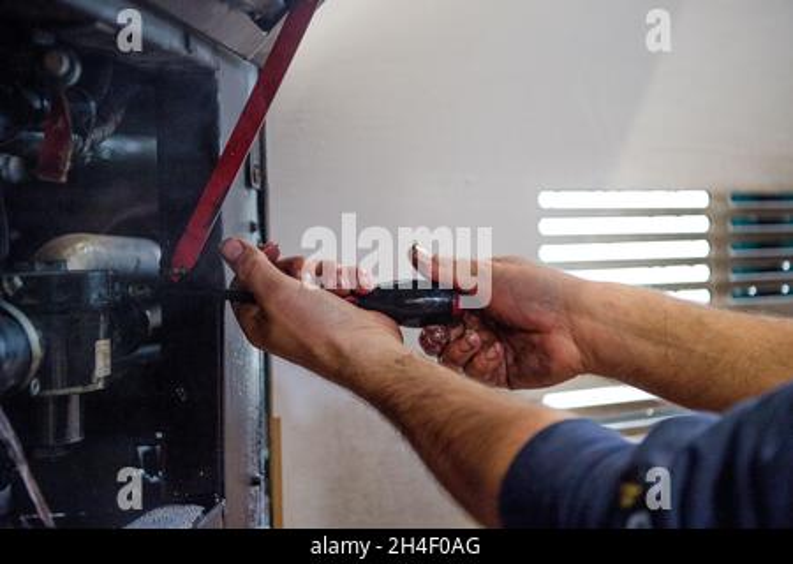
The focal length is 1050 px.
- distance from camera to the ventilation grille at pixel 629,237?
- 1.34 m.
